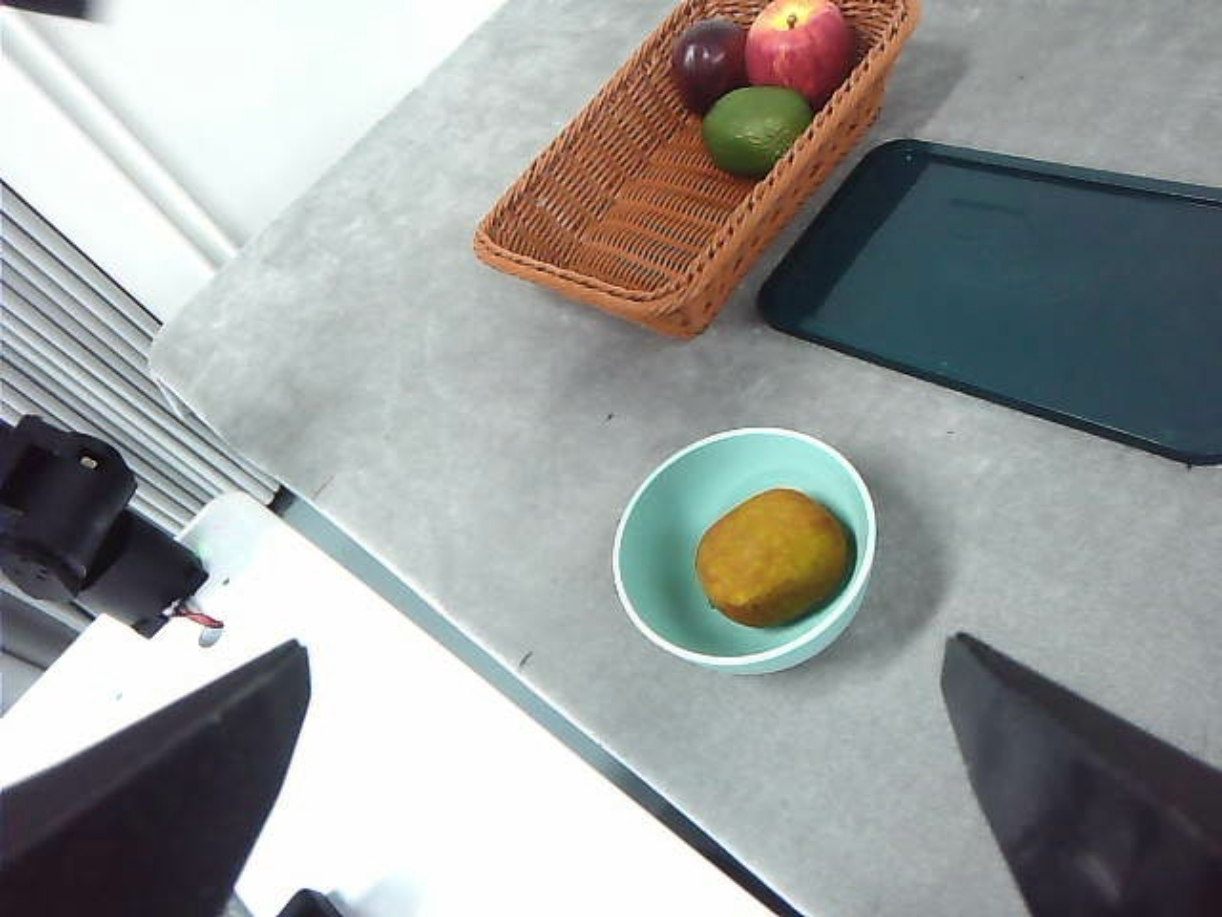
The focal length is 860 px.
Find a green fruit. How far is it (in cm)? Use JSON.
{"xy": [758, 128], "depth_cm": 54.3}
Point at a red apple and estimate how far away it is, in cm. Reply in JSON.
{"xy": [800, 42], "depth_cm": 54.6}
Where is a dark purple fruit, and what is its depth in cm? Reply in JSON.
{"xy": [707, 58], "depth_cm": 58.8}
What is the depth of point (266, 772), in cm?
11.0
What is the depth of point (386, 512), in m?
0.555
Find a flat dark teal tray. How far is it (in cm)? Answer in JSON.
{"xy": [1012, 287], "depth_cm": 47.0}
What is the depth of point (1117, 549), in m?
0.378
